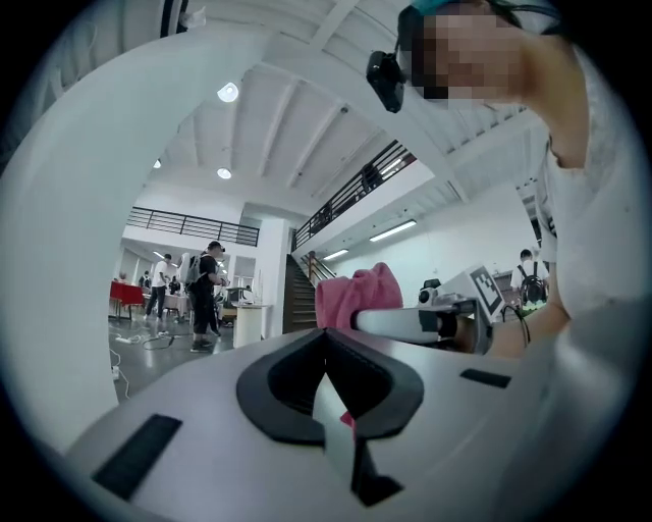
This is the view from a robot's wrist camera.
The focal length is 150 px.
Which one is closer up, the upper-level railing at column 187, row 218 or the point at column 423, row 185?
the point at column 423, row 185
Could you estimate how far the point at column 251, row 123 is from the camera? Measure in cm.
371.3 centimeters
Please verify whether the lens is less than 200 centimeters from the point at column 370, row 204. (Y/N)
N
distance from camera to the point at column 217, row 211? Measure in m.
5.200 meters
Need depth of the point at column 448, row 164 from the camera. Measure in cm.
148.4 centimeters
